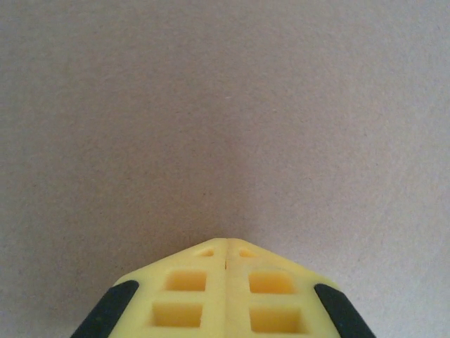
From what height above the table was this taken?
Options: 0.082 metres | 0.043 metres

0.082 metres

